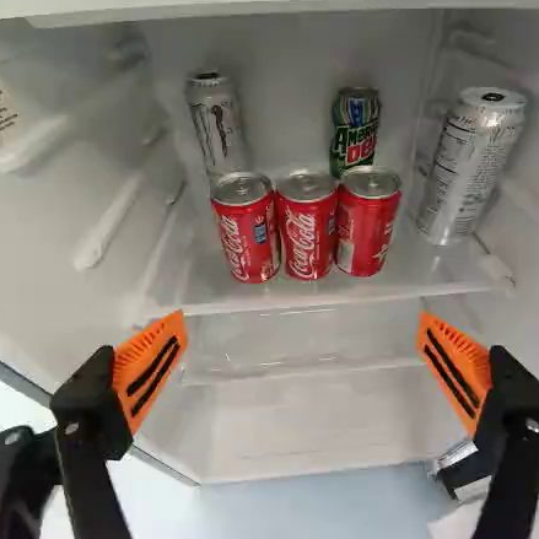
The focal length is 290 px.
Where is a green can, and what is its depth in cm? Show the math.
Position in the image: (356, 134)
Opposite edges: (333, 131), (375, 133)
Span in the image = √((375 − 333)² + (133 − 131)²) = 42 px
True span ≈ 5.8 cm
Depth = focal length × true span ÷ span in the image = 290 × 5.8 ÷ 42 = 40.0 cm
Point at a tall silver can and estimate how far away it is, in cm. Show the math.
Position in the image: (470, 165)
Opposite edges: (436, 149), (498, 179)
Span in the image = √((498 − 436)² + (179 − 149)²) = 69 px
True span ≈ 6.5 cm
Depth = focal length × true span ÷ span in the image = 290 × 6.5 ÷ 69 = 27.3 cm
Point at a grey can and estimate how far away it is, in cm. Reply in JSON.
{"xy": [216, 125], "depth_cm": 34.4}
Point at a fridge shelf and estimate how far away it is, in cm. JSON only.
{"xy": [327, 298], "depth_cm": 29.8}
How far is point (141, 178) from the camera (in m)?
0.331
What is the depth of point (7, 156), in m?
0.171
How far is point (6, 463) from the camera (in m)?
0.091
